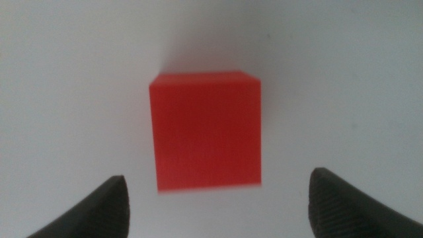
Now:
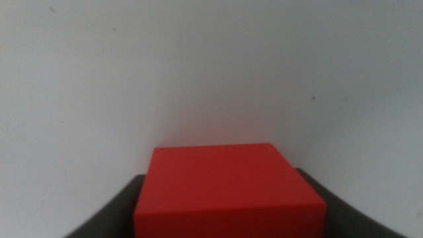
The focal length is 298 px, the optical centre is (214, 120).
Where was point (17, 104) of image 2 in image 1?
[65, 50]
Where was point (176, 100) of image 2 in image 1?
[174, 47]
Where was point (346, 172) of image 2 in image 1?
[296, 98]
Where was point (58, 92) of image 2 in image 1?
[93, 42]
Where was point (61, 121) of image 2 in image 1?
[95, 63]
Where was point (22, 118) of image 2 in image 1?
[68, 61]
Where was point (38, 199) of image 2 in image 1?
[80, 119]
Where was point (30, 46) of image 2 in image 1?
[74, 10]
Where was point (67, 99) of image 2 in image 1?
[99, 47]
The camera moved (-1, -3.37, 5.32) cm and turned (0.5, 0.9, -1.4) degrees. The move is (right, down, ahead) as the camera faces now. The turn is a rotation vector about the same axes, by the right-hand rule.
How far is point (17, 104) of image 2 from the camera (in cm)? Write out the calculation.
Match in image 1: (65, 50)
Lens distortion: small
Without the rotation = (65, 50) rotated by (-0.5, -0.9, 1.4) degrees = (61, 48)
Disparity in y = 48 - 104 = -56 px
Pixels from centre = 48 - 120 = -72 px
Depth = (focal length * move down - pixels from centre * move ahead) / disparity = (298 * (-3.37) - (-72) * 5.32) / (-56) = (-1004.26 - (-383.04)) / (-56) = -621.22 / (-56) = 11.1 cm
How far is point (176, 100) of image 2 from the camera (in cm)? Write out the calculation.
Match in image 1: (174, 47)
Lens distortion: small
Without the rotation = (174, 47) rotated by (-0.5, -0.9, 1.4) degrees = (171, 49)
Disparity in y = 49 - 100 = -51 px
Pixels from centre = 49 - 120 = -71 px
Depth = (focal length * move down - pixels from centre * move ahead) / disparity = (298 * (-3.37) - (-71) * 5.32) / (-51) = (-1004.26 - (-377.72)) / (-51) = -626.54 / (-51) = 12.3 cm
